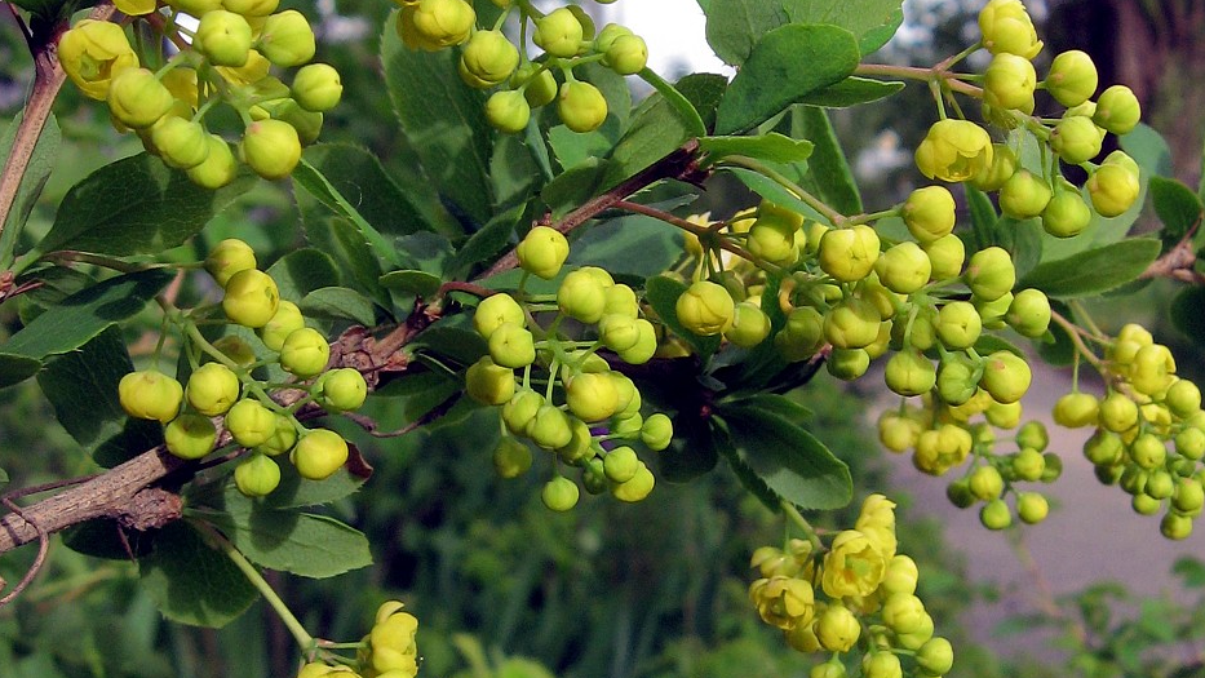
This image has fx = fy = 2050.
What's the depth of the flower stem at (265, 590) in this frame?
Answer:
12.0 in.
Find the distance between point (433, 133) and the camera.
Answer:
12.5 in.
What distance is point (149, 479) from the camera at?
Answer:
11.7 in.
